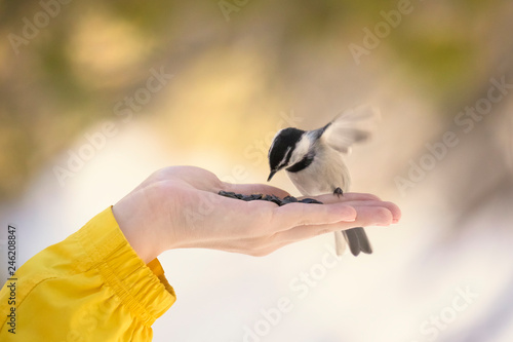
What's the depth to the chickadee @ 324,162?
About 49.4 cm
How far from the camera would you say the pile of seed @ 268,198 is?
About 45.5 cm
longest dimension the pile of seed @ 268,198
About 6.3 cm
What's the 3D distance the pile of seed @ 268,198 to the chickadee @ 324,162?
About 5.9 cm
